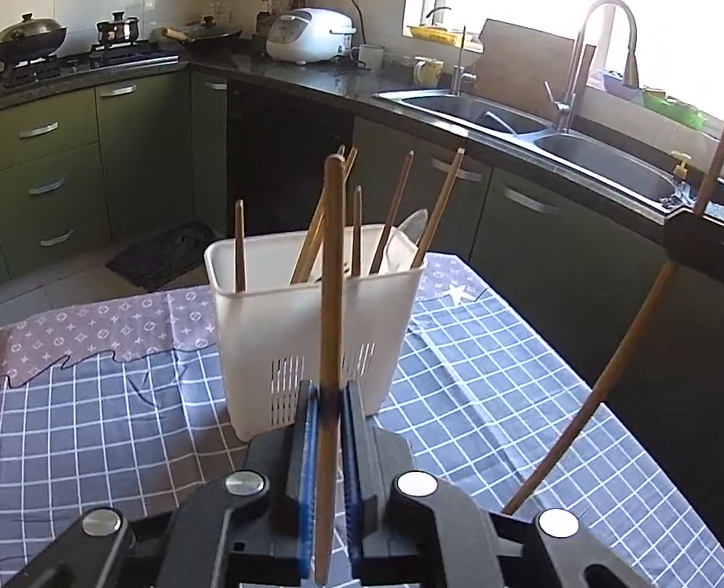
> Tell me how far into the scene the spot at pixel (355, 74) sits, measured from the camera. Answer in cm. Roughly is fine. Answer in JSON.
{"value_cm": 141}
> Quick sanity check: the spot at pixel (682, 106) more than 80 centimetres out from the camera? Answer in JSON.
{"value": true}
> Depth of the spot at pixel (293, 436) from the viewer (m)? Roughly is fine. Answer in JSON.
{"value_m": 0.10}
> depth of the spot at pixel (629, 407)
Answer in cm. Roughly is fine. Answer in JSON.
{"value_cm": 85}
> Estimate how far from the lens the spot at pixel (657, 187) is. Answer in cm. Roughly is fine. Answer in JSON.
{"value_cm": 100}
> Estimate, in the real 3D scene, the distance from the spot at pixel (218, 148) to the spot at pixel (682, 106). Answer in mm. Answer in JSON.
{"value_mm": 1591}
